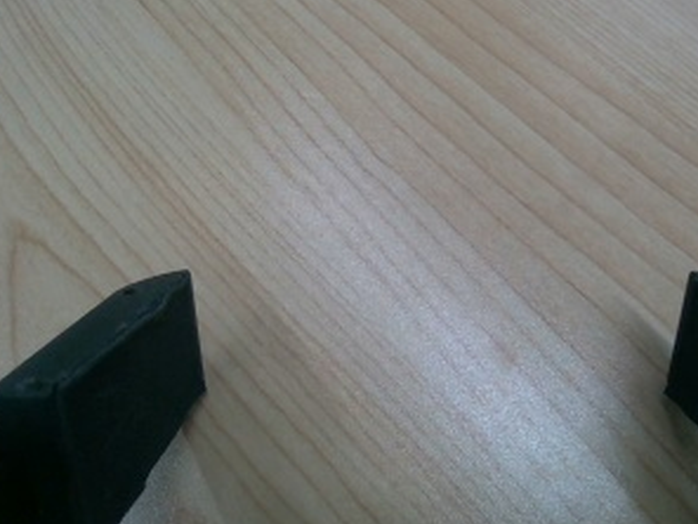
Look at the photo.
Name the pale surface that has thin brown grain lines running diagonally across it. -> a wooden tabletop
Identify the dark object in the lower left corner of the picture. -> It is one of the gripper's black fingers.
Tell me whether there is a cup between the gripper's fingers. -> no
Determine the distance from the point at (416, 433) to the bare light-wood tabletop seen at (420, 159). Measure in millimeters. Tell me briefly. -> About 63 mm.
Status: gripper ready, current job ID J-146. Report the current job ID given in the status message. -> J-146
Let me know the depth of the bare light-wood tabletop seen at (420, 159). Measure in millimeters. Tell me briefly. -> Looks like 122 mm.
